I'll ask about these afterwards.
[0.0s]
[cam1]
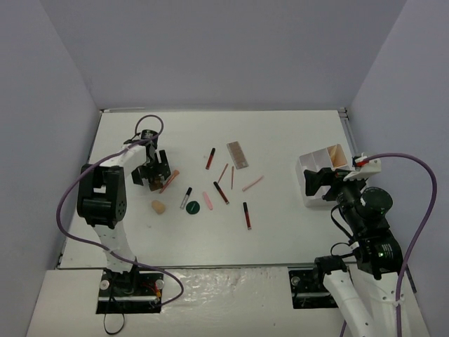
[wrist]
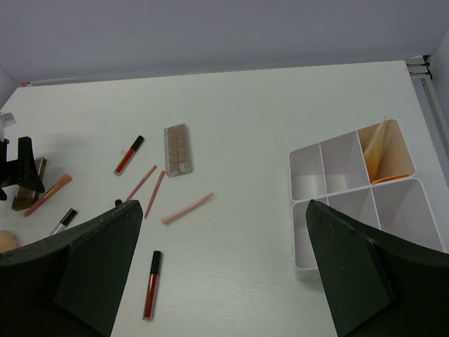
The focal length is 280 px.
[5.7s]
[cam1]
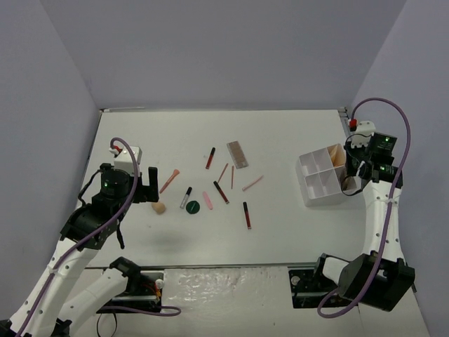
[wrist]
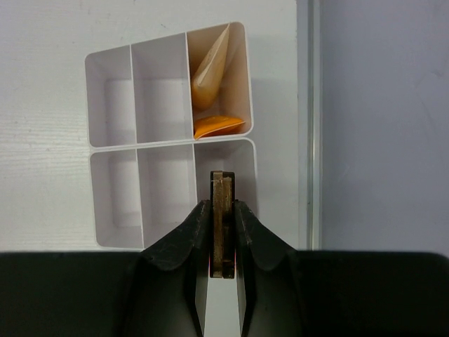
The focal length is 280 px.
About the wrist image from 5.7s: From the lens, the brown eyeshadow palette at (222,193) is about 13.1 cm away.
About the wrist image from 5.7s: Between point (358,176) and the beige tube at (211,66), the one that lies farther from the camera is point (358,176).
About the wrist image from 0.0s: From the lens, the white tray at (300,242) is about 42.7 cm away.
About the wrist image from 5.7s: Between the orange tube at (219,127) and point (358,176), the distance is 21.5 cm.
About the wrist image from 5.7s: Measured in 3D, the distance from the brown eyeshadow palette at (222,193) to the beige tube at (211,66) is 13.4 cm.
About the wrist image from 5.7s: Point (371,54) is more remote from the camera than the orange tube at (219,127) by 9.0 cm.
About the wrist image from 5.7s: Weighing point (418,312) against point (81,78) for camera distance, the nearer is point (418,312).
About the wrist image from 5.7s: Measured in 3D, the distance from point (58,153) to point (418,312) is 36.3 cm.
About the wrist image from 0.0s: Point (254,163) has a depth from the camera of 53.4 cm.
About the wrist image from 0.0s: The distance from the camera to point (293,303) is 38.9 cm.
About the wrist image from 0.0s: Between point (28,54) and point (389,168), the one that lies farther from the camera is point (28,54).
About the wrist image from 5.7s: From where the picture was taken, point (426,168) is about 26.0 cm away.
